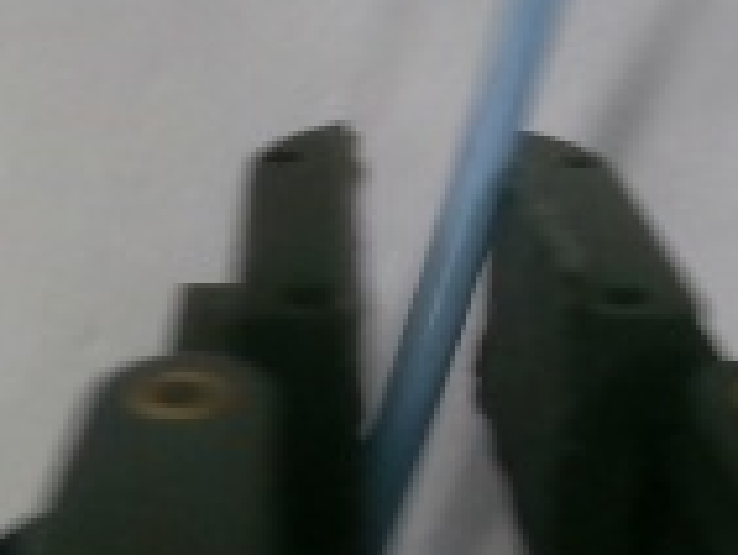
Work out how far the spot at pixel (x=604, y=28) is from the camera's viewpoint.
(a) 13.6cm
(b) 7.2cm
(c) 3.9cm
a
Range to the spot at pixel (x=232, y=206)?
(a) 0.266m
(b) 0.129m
b
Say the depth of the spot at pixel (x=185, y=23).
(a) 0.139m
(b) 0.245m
a
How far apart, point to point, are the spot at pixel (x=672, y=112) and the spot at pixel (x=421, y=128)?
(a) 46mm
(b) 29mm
b
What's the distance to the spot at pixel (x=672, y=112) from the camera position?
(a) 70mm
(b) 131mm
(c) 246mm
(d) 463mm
b
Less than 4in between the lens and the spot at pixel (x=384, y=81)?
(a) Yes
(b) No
b
